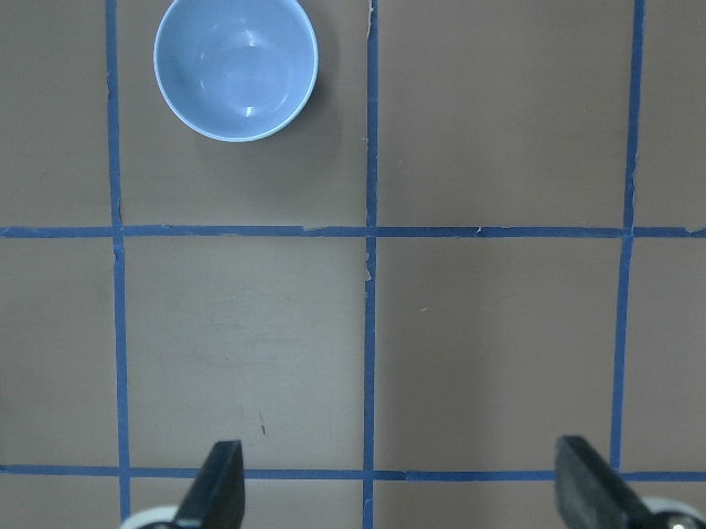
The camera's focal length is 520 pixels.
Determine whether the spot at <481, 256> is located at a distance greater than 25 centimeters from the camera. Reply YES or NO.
YES
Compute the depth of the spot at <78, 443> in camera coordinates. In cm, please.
53 centimeters
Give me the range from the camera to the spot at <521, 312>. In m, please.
0.50 meters
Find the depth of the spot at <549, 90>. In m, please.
0.46 meters
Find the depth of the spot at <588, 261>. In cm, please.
49 centimeters
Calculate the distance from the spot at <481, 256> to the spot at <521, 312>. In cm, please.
7 centimeters
